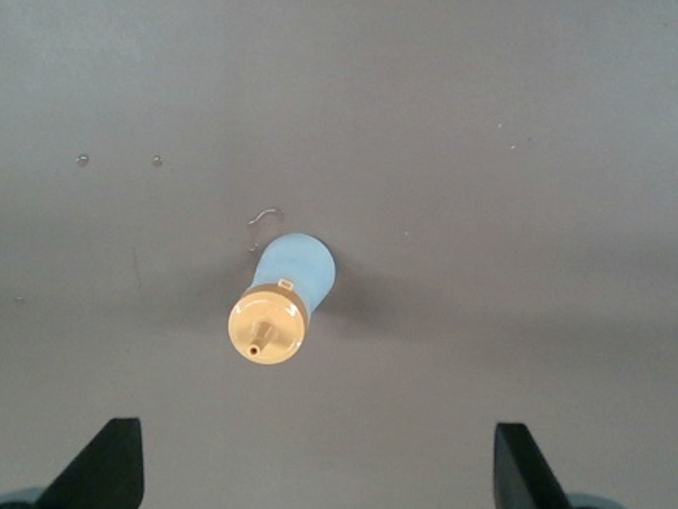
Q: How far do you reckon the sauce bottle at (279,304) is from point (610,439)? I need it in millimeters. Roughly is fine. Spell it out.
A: Three hundred eighty-six millimetres
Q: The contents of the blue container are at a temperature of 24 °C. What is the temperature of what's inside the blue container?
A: 24 °C
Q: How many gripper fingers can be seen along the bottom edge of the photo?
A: Two gripper fingers can be seen.
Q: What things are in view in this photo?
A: A light blue bottle with a yellow-orange nozzle cap, a grey surface with a few droplet-like spots, and two black gripper fingers are in view.
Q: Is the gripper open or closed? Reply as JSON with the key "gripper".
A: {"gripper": "open"}
